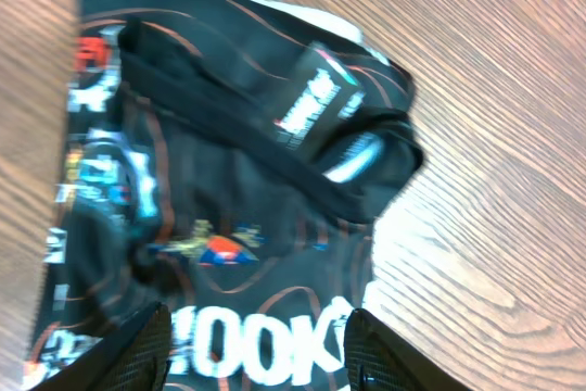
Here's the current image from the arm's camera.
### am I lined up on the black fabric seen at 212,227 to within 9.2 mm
No

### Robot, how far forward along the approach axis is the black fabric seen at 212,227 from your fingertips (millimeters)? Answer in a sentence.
It's 63 mm.

